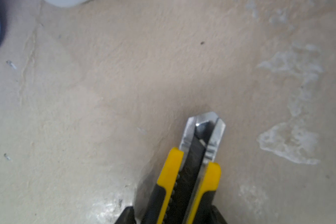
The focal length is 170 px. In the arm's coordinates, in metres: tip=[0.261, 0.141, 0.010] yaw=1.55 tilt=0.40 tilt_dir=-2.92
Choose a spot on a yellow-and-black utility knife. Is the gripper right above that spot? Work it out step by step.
Yellow-and-black utility knife: at (182, 195)
Where the gripper would land: (168, 218)
Error right in the image ≈ 0.008 m
Error up in the image ≈ 0.015 m
Image right, in the arm's axes = (cos(yaw), sin(yaw)) = (cos(1.55), sin(1.55)) = (0.021, 1.000)
Image up, in the arm's axes = (-sin(yaw), cos(yaw)) = (-1.000, 0.021)
Move = error right × image right + error up × image up = 0.008 × (0.021, 1.000) + 0.015 × (-1.000, 0.021) = (-0.015, 0.008) m
New position = tip + move = (0.261, 0.141) + (-0.015, 0.008) = (0.246, 0.149) m
Distance to move = √((-0.015)² + 0.008²) = 0.017 m
Lined up (within 0.02 m)? 0.017 < 0.02, so yes
